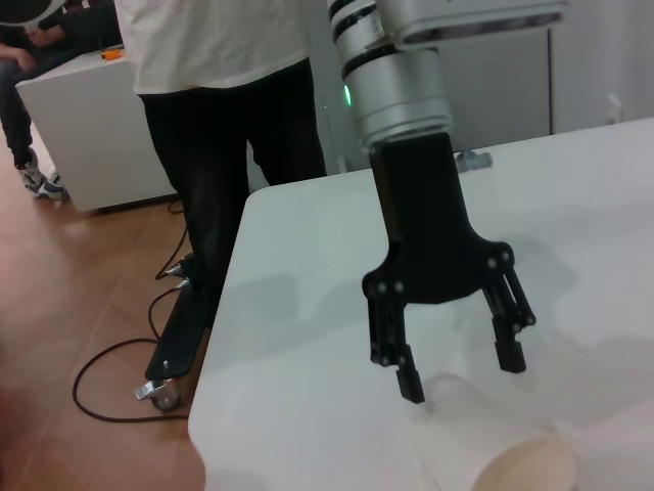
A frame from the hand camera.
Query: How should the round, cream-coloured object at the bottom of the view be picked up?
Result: Gently, by its edge.
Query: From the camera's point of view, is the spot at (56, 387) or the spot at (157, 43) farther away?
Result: spot at (56, 387)
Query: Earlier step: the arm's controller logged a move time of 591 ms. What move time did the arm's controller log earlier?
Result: 591 ms
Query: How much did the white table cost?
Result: I can't tell its price from the photo.
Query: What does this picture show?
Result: A black two-fingered robot gripper hangs over a white table, with a person in a white top and black trousers standing behind it and part of another person farther back.
